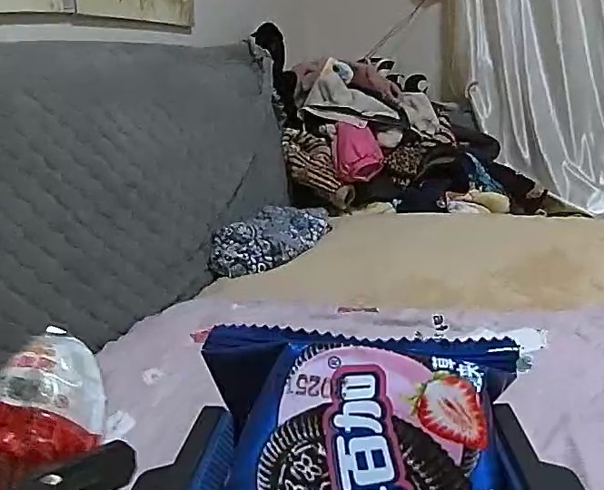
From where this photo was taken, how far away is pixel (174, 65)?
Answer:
1.47m.
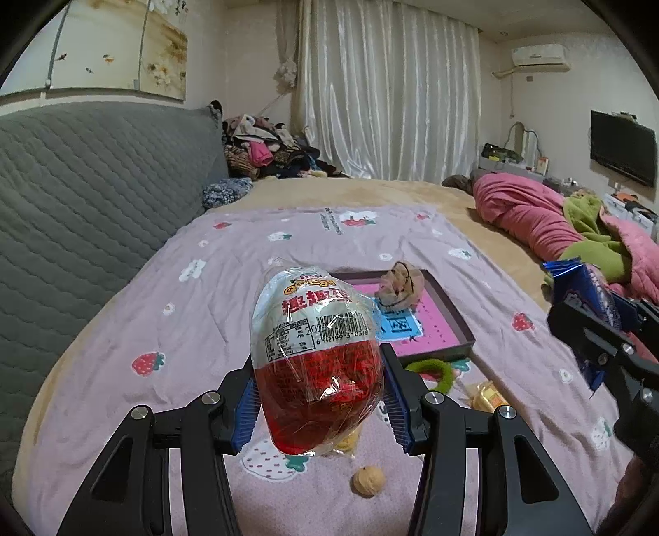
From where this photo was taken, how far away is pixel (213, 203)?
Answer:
1.14m.
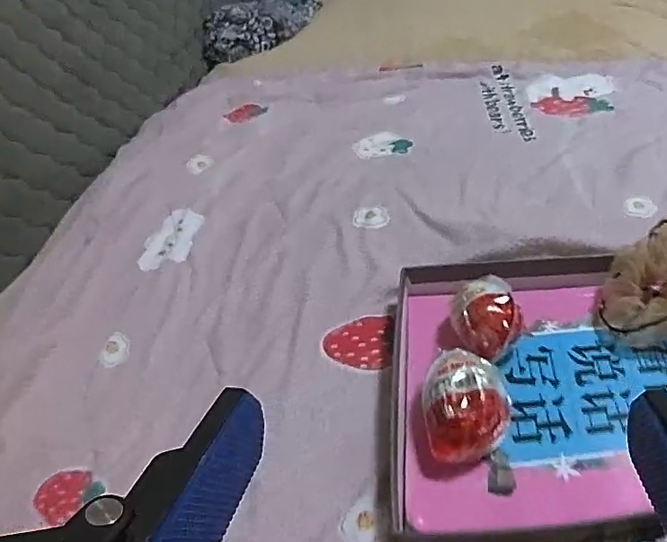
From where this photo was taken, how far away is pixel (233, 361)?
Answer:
0.44m.
